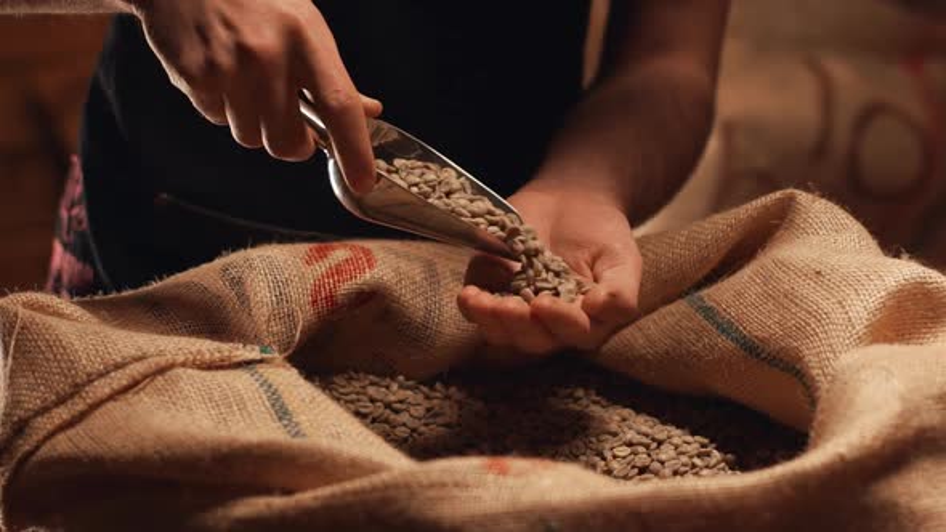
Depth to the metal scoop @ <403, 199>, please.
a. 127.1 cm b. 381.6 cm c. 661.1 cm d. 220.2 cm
a
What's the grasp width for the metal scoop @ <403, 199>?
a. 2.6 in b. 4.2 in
a
